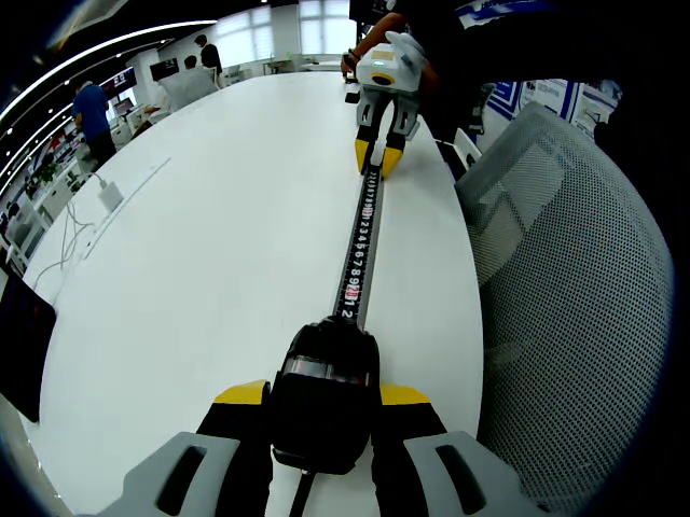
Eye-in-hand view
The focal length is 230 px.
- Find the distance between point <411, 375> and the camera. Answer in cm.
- Estimated at 15.4 cm.
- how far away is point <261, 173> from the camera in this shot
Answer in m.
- 0.305 m or so.
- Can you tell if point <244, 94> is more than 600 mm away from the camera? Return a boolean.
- true
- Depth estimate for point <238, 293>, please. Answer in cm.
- Roughly 19.4 cm.
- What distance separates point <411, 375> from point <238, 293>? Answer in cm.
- Close to 16.1 cm.
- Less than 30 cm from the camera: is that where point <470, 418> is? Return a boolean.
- true
